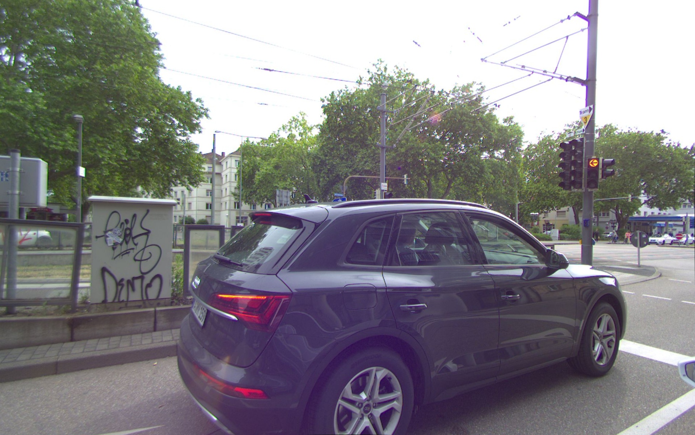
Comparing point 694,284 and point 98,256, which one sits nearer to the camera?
point 98,256

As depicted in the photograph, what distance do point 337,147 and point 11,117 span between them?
103ft

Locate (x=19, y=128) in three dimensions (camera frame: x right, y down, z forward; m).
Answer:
(-19.50, -5.21, 21.03)

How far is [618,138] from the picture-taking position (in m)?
58.0

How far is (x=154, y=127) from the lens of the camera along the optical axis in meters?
30.4

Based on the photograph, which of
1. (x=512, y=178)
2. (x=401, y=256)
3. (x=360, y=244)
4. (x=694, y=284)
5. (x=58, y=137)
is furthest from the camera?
(x=512, y=178)

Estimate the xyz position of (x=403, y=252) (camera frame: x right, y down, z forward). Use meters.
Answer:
(0.55, 0.32, 3.67)

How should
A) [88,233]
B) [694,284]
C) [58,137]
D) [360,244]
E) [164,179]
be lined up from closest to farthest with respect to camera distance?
[360,244] → [88,233] → [694,284] → [58,137] → [164,179]

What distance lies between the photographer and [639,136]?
58.4 meters

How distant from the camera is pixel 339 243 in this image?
2252mm

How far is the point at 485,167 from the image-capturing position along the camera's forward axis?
36988 millimetres

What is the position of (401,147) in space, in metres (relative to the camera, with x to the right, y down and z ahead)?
(5.15, -6.91, 35.54)

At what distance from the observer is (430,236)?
304 cm

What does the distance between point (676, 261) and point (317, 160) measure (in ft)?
122

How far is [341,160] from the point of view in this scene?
45.5m

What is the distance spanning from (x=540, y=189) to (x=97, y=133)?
72699 millimetres

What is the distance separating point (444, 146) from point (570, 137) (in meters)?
27.2

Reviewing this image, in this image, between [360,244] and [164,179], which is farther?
[164,179]

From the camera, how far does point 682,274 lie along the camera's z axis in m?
11.0

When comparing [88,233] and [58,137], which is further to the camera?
[58,137]

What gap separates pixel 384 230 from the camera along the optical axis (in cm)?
248

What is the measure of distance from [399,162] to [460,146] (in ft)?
21.7

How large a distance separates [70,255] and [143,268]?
72 centimetres
